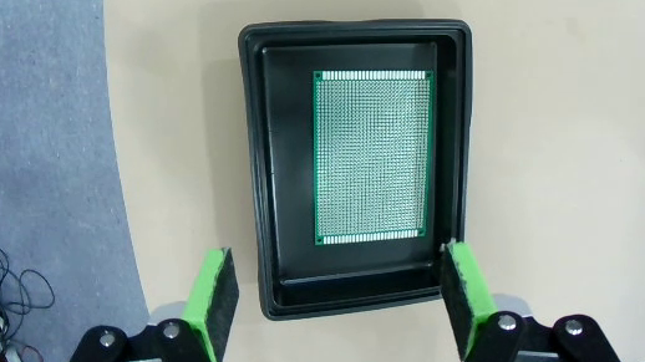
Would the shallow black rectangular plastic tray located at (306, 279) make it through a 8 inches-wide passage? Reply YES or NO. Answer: YES.
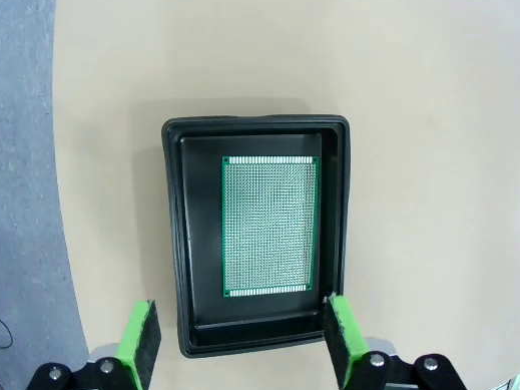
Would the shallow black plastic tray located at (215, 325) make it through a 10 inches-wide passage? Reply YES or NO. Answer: YES.
